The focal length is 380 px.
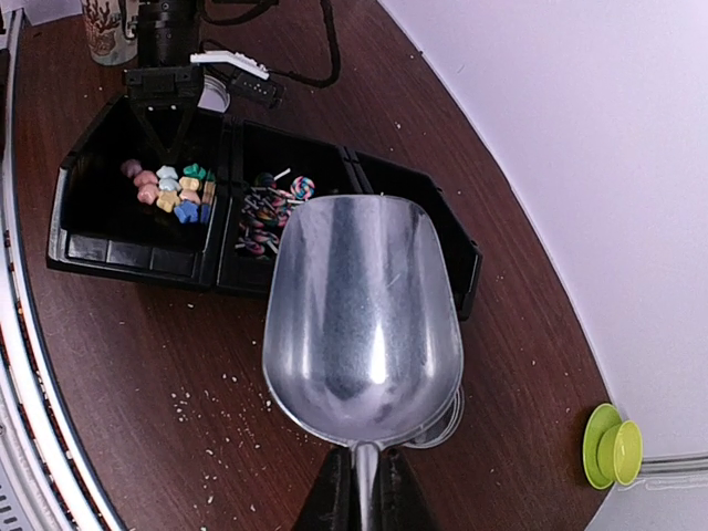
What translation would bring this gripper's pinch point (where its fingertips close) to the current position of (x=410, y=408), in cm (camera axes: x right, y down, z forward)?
(1.3, -1.3, 0.9)

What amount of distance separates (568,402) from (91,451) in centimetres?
63.5

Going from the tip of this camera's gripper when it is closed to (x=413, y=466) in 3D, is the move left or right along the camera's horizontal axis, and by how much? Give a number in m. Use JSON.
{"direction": "right", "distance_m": 0.058}

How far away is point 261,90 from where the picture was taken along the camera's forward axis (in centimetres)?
31.0

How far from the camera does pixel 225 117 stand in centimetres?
32.0

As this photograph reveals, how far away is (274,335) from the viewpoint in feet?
0.36

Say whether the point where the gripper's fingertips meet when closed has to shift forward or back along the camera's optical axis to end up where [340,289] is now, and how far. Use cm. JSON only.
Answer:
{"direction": "forward", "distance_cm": 2.9}

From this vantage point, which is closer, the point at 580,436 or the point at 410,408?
the point at 410,408

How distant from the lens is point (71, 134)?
0.33 metres

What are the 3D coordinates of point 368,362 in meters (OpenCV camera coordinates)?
(0.003, 0.030, 0.109)

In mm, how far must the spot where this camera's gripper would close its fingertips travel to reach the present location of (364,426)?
11

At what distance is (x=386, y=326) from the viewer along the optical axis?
11.5 centimetres

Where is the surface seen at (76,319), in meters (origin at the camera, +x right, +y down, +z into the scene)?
(-0.269, 0.053, 0.283)

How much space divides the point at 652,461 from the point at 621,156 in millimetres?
593

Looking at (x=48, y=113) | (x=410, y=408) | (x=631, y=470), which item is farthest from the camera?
(x=631, y=470)

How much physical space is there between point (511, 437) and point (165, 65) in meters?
0.57

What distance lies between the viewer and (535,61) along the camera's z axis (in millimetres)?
514

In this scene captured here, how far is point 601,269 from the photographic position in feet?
1.78

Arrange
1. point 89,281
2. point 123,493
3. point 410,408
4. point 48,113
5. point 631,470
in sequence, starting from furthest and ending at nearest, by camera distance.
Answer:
point 631,470 → point 48,113 → point 89,281 → point 123,493 → point 410,408

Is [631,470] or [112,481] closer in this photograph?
[112,481]

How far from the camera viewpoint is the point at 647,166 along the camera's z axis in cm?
43.0

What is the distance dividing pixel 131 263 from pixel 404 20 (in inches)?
29.57

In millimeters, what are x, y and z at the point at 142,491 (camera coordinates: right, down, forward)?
(-197, 207, 256)

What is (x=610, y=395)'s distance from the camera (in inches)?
22.39

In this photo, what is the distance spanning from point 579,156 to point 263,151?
48.1cm

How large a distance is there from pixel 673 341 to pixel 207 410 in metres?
0.67
